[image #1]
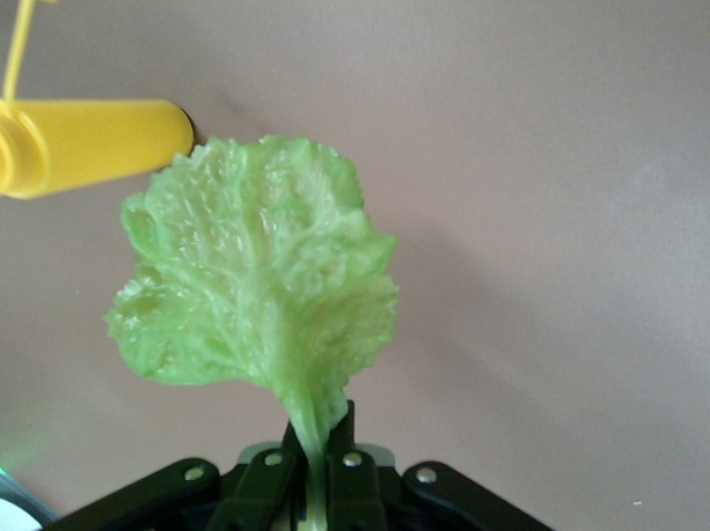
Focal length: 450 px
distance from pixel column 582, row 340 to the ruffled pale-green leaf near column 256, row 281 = 26.1 centimetres
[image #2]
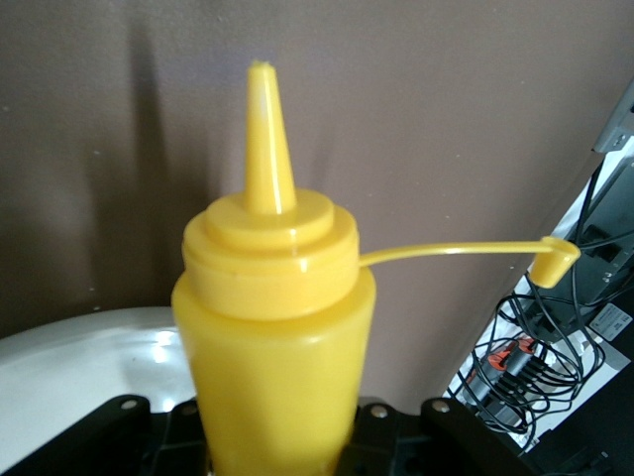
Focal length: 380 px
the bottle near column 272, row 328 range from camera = 6.9 centimetres
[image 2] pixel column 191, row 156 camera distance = 14.3 centimetres
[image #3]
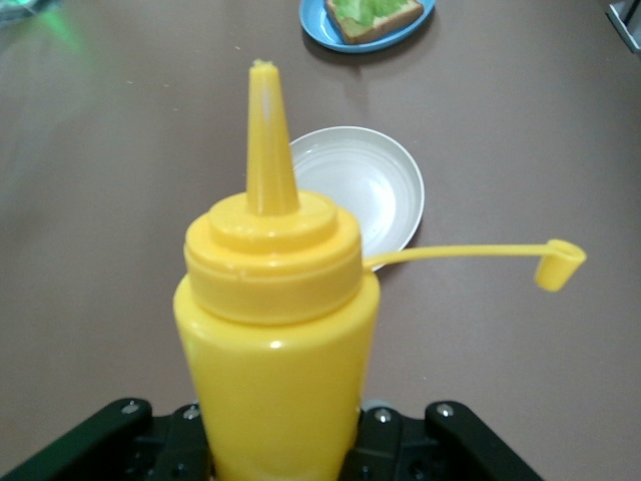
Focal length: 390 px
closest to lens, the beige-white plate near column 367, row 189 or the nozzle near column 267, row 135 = the nozzle
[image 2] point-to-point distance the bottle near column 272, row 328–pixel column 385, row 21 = 13.7 centimetres
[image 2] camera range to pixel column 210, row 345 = 7.0 centimetres
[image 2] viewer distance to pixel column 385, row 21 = 15.2 centimetres
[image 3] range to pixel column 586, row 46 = 46.4 centimetres
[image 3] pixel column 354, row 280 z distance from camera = 7.8 centimetres
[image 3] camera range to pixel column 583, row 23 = 47.8 centimetres
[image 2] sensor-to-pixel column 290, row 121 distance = 15.7 centimetres
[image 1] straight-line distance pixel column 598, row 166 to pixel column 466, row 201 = 8.3 centimetres
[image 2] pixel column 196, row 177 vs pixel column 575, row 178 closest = pixel column 196, row 177
